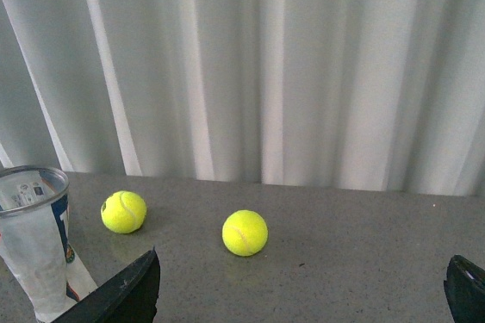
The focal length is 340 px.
The range from the camera to the tennis ball at (245, 228) is 499 mm.
The span of the tennis ball at (245, 228) from edge to edge is 67 mm.
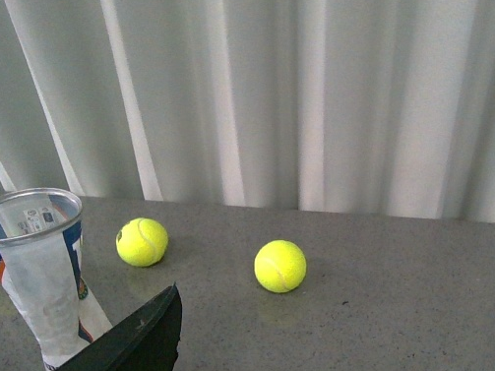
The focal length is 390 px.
The range from the camera to the tennis ball at (143, 237) is 539 mm.
